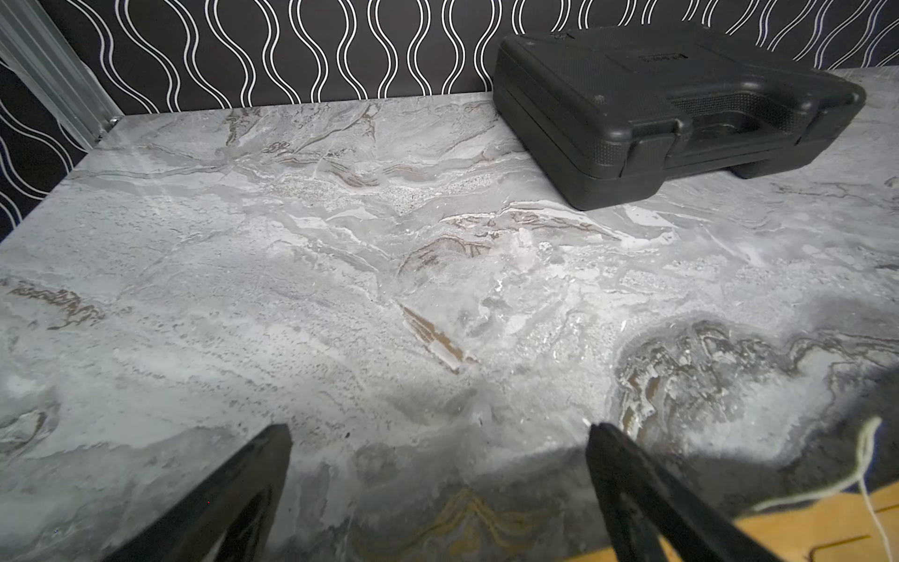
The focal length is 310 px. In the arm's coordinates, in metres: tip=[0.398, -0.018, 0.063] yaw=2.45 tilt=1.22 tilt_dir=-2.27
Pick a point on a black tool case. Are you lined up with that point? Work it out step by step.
Black tool case: at (632, 106)
Going straight down, the gripper lands at: (441, 483)
Gap right in the image ≈ 0.125 m
Gap up in the image ≈ 0.188 m
Image right, in the arm's axes = (cos(yaw), sin(yaw)) = (cos(2.45), sin(2.45)) = (-0.770, 0.638)
Image up, in the arm's axes = (-sin(yaw), cos(yaw)) = (-0.638, -0.770)
Move = gap right × image right + gap up × image up = 0.125 × (-0.770, 0.638) + 0.188 × (-0.638, -0.770) = (-0.216, -0.065) m
Goal = tip + move = (0.398, -0.018) + (-0.216, -0.065) = (0.182, -0.083) m
Length of the move = √((-0.216)² + (-0.065)²) = 0.226 m
Lined up (within 0.02 m)? 0.226 ≥ 0.02, so no
